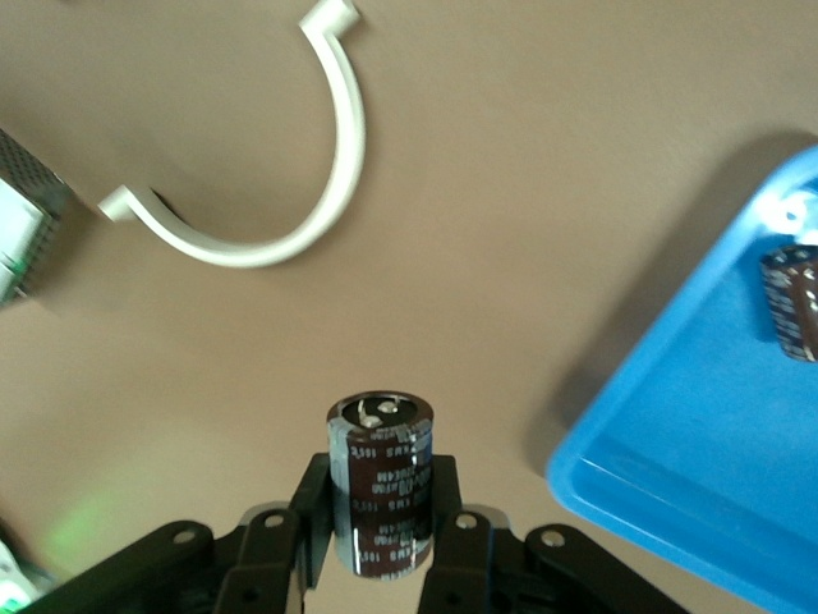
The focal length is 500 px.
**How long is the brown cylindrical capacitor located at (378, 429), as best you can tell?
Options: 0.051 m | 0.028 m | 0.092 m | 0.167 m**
0.051 m

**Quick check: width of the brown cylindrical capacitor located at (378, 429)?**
0.026 m

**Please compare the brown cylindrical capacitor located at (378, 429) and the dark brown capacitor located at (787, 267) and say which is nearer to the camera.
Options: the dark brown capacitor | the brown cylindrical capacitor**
the brown cylindrical capacitor

